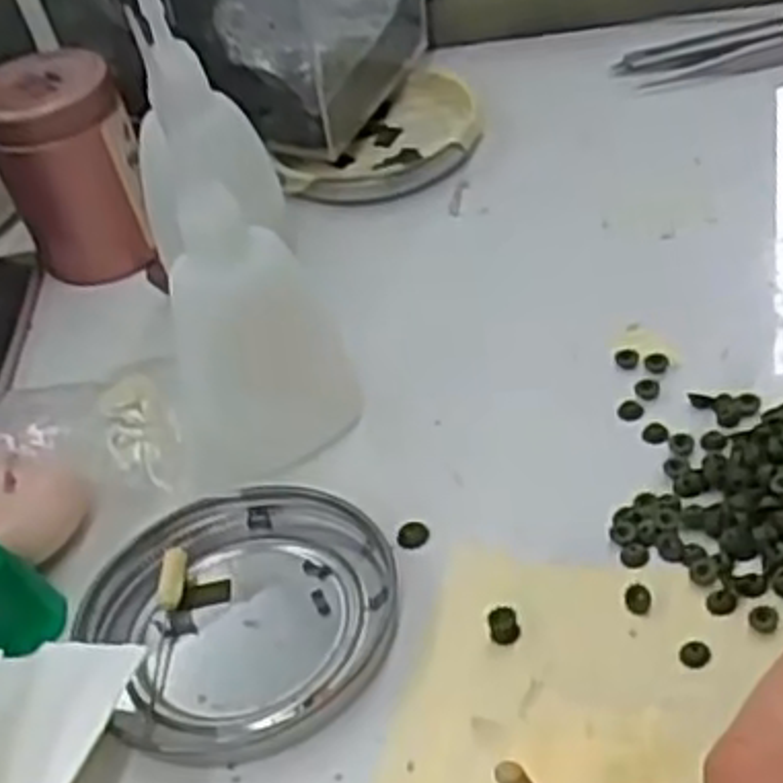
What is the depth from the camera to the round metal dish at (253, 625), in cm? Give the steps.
Edges: (71, 625), (398, 625)
Real size across the line of sight ≈ 8.2 cm
Apparent size = 398 - 71 = 327 px
Focal length ≈ 1240 px
Distance from the camera = focal length * real size / apparent size = 1240 * 8.2 / 327 = 31.1 cm
